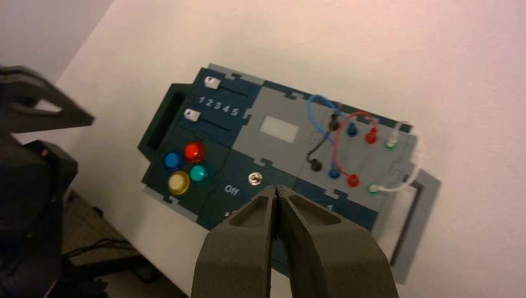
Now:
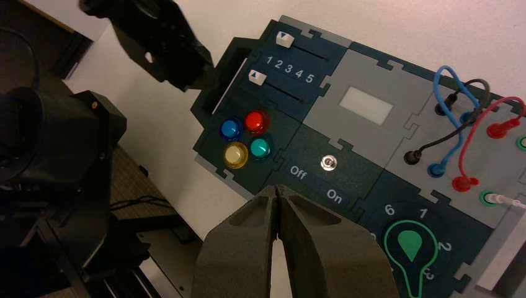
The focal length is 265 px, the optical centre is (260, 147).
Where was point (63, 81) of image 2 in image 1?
[9, 134]
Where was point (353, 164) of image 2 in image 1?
[274, 177]
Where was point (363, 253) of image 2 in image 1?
on the gripper
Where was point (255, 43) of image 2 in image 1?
[189, 87]
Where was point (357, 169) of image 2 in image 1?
[277, 180]
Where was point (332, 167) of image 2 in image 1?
[258, 181]
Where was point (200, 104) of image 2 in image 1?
[145, 142]
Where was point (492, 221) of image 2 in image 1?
[376, 206]
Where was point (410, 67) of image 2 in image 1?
[308, 96]
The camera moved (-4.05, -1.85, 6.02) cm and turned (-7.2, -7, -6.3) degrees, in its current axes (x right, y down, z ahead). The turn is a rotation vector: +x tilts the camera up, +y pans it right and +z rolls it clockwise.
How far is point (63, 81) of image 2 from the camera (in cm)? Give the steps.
In image 1: (9, 134)
Lens distortion: small
Without the rotation = (9, 134) rotated by (7.2, 7, 6.3) degrees = (65, 79)
Parallax in x = 65 - 63 = 2 px, too small to triangulate
Depth by eye: about 62.0 cm
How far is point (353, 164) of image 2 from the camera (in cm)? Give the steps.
In image 1: (274, 177)
Lens distortion: small
Without the rotation = (274, 177) rotated by (7.2, 7, 6.3) degrees = (305, 147)
Parallax in x = 305 - 353 = -48 px
Pixels from centre = 305 - 260 = 45 px
Depth = (focal length * move right - pixels from centre * move ahead) / parallax = (265 * (-4.05) - 45 * 6.02) / (-48) = (-1073.25 - 270.9) / (-48) = -1344.15 / (-48) = 28.0 cm
